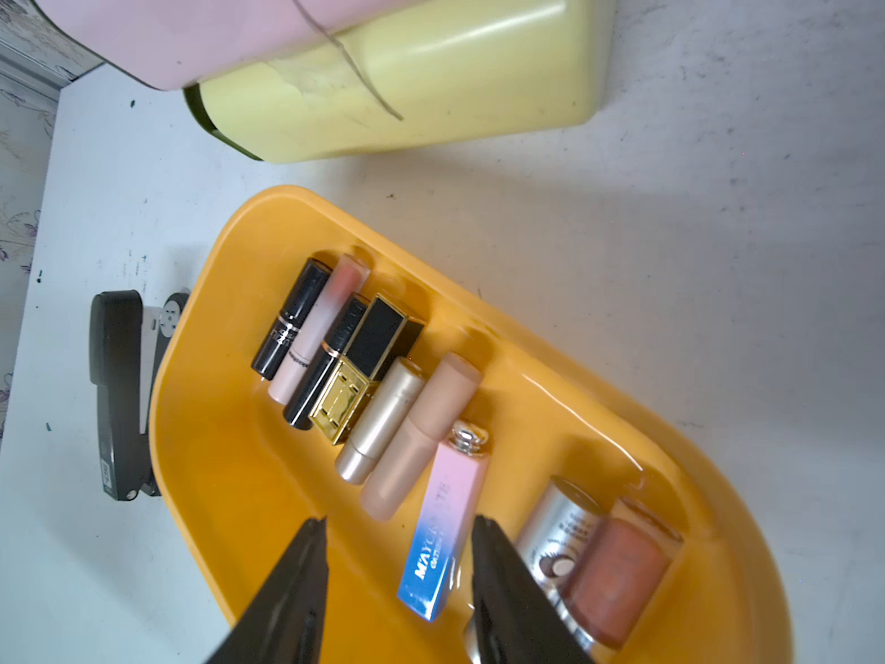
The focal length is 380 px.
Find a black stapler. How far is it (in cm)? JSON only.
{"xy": [116, 397], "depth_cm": 27.5}
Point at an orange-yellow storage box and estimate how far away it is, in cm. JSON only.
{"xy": [229, 445], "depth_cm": 23.7}
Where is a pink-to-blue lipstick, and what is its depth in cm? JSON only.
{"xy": [444, 514], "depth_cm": 16.7}
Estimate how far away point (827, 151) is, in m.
0.13
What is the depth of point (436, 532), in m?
0.17
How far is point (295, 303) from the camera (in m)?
0.22
